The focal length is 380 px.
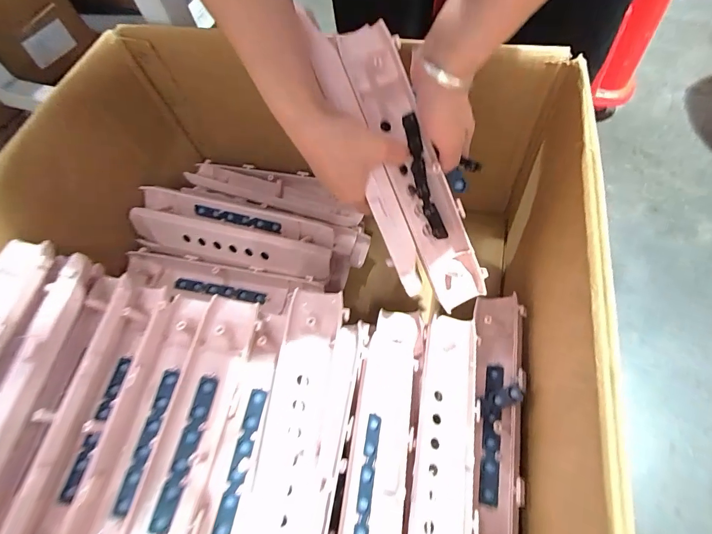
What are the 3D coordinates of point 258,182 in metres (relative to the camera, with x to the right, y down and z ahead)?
(-0.153, -0.135, 0.607)

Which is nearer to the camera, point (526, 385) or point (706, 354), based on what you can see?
point (526, 385)

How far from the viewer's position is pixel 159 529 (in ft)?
1.065

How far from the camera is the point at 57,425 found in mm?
339

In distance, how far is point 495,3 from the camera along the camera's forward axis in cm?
26.2

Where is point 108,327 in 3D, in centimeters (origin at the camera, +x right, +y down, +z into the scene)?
(-23.7, 5.8, 37.6)

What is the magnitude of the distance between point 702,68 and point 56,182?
3.649 ft

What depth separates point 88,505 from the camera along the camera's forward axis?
333 mm

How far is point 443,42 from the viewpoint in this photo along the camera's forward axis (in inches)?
11.33

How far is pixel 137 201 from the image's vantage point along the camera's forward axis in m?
0.536

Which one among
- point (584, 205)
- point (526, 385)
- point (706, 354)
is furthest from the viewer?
point (706, 354)

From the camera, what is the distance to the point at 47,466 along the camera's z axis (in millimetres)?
329

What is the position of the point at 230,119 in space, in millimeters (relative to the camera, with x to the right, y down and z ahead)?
(-214, -254, 659)

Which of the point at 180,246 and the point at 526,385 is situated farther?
the point at 180,246

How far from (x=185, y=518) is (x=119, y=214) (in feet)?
1.225

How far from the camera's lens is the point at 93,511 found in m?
0.337

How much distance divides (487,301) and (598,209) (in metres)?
0.168

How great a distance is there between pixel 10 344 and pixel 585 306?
1.554ft

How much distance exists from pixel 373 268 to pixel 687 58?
0.795m

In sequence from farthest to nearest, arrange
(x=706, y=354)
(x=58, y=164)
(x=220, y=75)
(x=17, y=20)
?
(x=17, y=20)
(x=220, y=75)
(x=706, y=354)
(x=58, y=164)

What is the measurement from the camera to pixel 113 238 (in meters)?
0.505

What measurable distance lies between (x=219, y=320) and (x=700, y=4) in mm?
1227

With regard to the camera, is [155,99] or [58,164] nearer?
[58,164]
